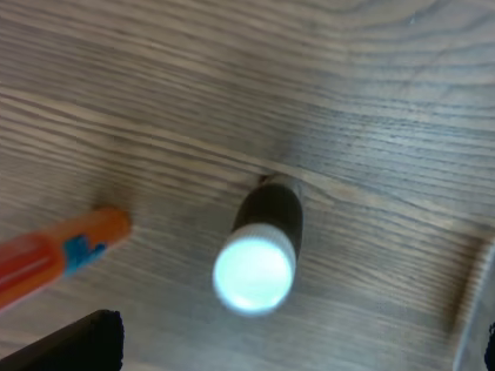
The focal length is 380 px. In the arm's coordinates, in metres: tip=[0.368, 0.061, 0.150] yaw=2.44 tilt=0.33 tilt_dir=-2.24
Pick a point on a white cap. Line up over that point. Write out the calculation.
White cap: pixel (253, 268)
Spot straight below the gripper: (302, 271)
Gap right in the image ~ -0.017 m
Gap up in the image ~ 0.004 m
Image right, in the arm's axes = (cos(yaw), sin(yaw)) = (cos(2.44), sin(2.44)) = (-0.764, 0.645)
Image up, in the arm's axes = (-sin(yaw), cos(yaw)) = (-0.645, -0.764)
Move = gap right * image right + gap up * image up = -0.017 * (-0.764, 0.645) + 0.004 * (-0.645, -0.764) = (0.010, -0.014) m
Target = tip + move = (0.368, 0.061) + (0.010, -0.014) = (0.378, 0.047) m
Distance to move = sqrt(0.010**2 + (-0.014)**2) = 0.017 m
Already lined up (within 0.02 m)? 0.017 < 0.02, so yes
